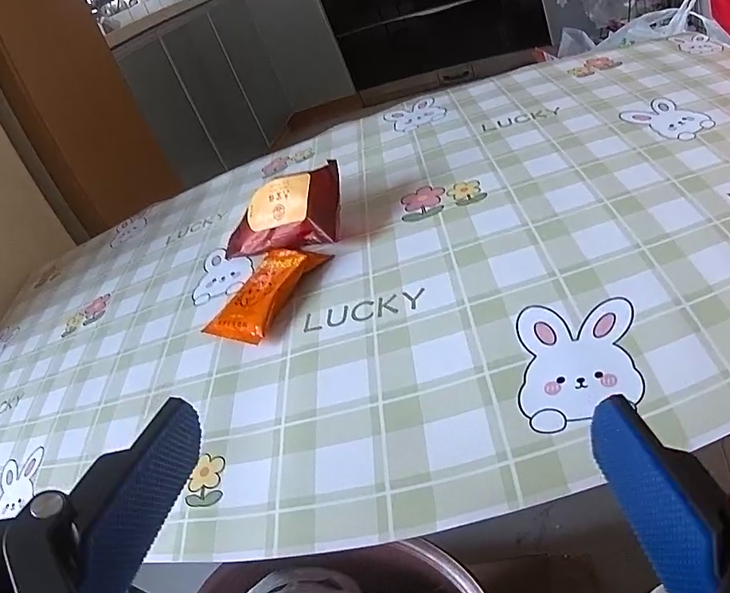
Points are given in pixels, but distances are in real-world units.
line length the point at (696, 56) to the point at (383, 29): 168 cm
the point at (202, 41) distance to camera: 152 cm
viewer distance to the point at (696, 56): 49 cm
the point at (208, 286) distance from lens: 47 cm
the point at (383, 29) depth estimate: 190 cm
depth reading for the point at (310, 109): 221 cm
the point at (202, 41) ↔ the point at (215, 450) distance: 165 cm
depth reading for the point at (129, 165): 103 cm
